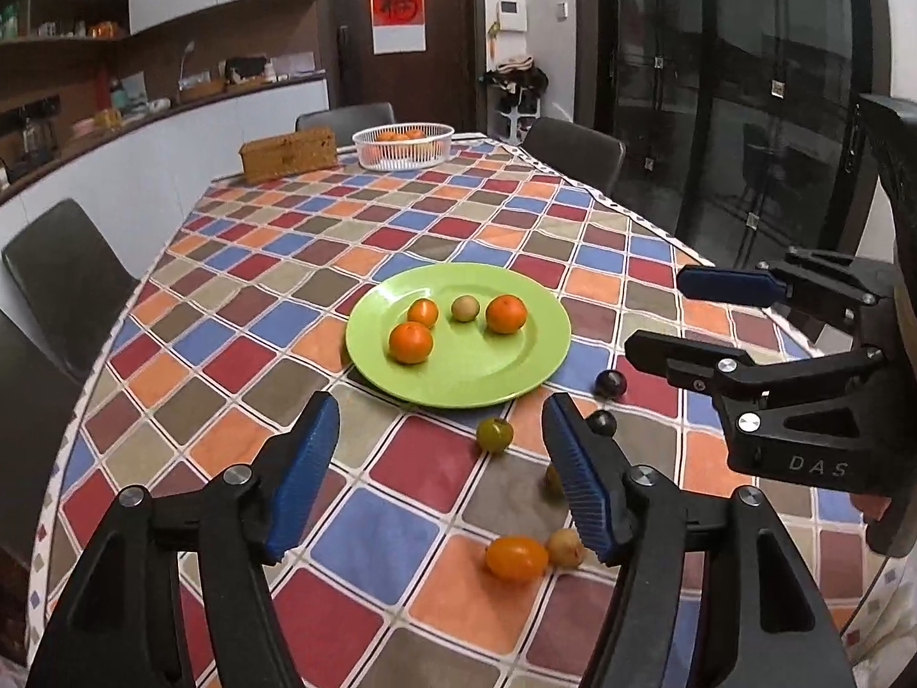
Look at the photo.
To reach the wicker box at (304,151), which way would the small orange fruit at (506,312) need to slide across the image, right or left? Answer: Left.
Which horizontal direction in the frame leads the wicker box at (304,151) to the green plate at (475,367)? Answer: Right.
where is the small orange fruit at (506,312) relative to the white basket at (411,154) in camera left/right, up/down, forward/back terms? Report lengths in millimeters. Answer: 135 mm right, then 366 mm down, then 543 mm back.
